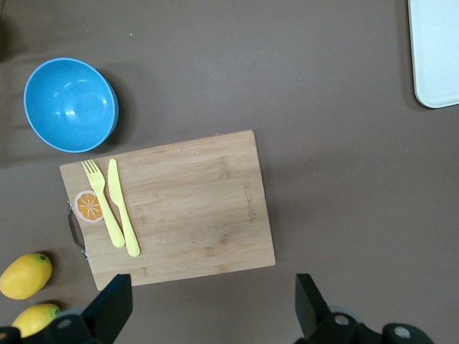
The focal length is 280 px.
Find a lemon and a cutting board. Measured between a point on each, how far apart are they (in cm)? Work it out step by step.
Lemon: pixel (27, 275), depth: about 46.2 cm
Cutting board: pixel (193, 193), depth: about 46.0 cm
Gap in the image plane: about 31.3 cm
Depth gap = 46.2 - 46.0 = 0.2 cm
Straight-line distance = sqrt(gap in the image plane^2 + depth gap^2) = sqrt(31.3^2 + 0.2^2) = 31.3 cm
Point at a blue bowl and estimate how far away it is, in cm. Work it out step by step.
Location: (70, 103)
Opposite edges: (38, 136), (100, 74)
Apparent size = sqrt((100 - 38)^2 + (136 - 74)^2) = 88 px
Actual size: about 13.1 cm
Depth = focal length * actual size / apparent size = 280 * 13.1 / 88 = 41.7 cm
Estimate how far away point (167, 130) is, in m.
0.457
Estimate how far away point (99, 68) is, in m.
0.441
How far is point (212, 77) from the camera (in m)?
0.438
